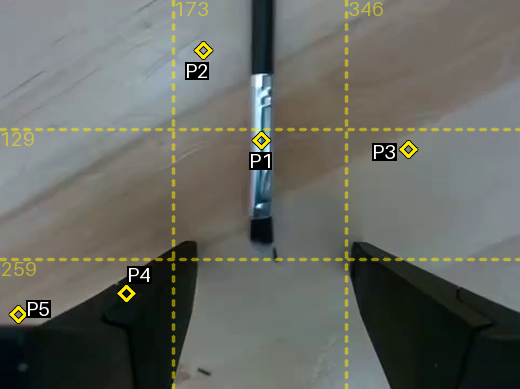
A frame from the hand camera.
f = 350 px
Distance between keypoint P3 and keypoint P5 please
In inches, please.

5.4

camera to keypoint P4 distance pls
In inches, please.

2.7

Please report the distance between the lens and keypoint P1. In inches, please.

4.1

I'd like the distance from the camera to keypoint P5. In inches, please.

4.6

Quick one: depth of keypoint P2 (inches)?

3.9

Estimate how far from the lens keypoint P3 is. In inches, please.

4.1

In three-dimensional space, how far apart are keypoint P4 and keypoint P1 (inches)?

2.2

